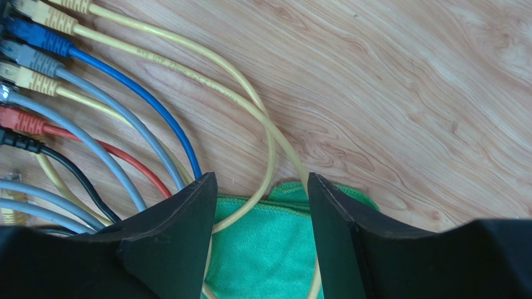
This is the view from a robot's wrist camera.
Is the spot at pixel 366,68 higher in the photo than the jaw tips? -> Yes.
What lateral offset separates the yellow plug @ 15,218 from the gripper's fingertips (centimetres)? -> 19.4 to the left
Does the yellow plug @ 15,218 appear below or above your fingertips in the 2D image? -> Below.
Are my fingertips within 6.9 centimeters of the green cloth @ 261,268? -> No.
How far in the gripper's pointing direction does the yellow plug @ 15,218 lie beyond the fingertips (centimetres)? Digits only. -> 0.8
